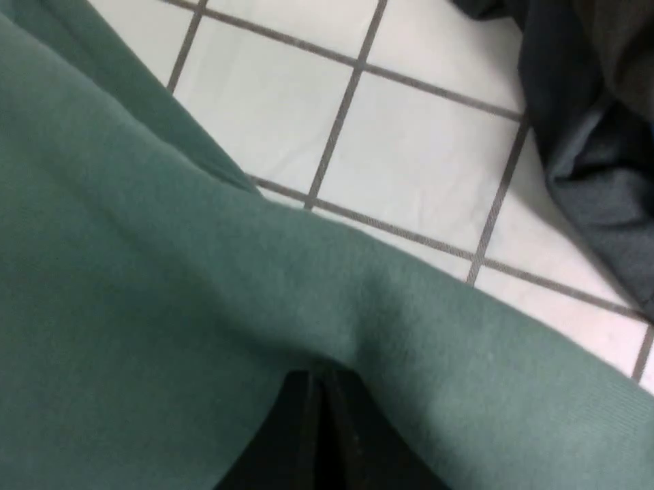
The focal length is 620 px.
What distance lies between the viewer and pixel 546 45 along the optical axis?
0.558 ft

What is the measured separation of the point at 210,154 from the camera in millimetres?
172

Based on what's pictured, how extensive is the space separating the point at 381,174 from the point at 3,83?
10.2cm

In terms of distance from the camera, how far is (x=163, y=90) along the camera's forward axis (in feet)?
0.571

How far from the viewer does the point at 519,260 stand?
0.174m

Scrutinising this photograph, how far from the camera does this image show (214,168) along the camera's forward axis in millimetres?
171

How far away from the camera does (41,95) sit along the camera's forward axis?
0.501ft

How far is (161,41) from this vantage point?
0.605 ft

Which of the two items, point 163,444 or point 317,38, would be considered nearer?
point 163,444

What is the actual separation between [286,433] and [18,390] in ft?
0.331

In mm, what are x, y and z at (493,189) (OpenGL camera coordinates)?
(47, 16, -176)

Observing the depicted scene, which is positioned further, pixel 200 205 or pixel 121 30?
pixel 121 30

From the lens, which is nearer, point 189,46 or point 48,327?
point 48,327

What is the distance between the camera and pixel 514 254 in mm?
174

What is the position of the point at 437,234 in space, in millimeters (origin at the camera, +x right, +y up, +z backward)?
(31, 3, -175)

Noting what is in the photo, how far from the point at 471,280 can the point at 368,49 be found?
73 mm

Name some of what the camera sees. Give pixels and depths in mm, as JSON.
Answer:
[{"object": "cloth", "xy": [58, 272], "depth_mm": 159}]

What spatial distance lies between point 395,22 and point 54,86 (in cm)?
9.6
